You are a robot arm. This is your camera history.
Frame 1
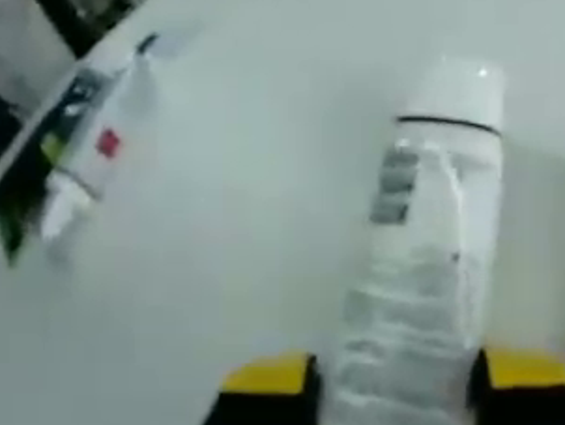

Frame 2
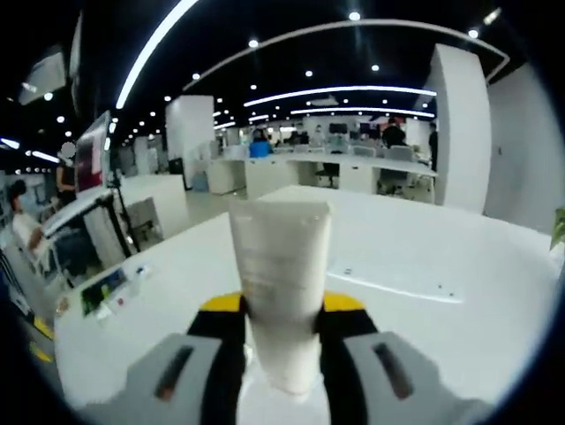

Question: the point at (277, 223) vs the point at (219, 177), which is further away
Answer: The point at (219, 177).

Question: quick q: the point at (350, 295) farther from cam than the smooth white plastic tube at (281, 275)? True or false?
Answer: True.

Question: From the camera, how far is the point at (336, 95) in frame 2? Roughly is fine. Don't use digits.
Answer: Four hundred seventy centimetres.

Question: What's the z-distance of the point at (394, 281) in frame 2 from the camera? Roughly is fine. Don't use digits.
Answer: Twenty-eight centimetres.

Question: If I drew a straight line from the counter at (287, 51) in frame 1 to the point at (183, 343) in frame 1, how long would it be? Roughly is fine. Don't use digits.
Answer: Seventeen centimetres.

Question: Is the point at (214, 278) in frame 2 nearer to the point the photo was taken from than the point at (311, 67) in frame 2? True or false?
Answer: True.

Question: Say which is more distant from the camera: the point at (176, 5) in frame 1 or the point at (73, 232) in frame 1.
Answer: The point at (176, 5) in frame 1.

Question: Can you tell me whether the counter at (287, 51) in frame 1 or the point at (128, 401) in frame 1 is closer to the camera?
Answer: The point at (128, 401) in frame 1.

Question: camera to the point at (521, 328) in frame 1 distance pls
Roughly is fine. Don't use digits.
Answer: Eleven centimetres.

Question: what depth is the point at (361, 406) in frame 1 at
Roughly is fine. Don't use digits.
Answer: Ten centimetres.

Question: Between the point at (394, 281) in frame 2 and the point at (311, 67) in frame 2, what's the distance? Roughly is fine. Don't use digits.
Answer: Four hundred forty-three centimetres.

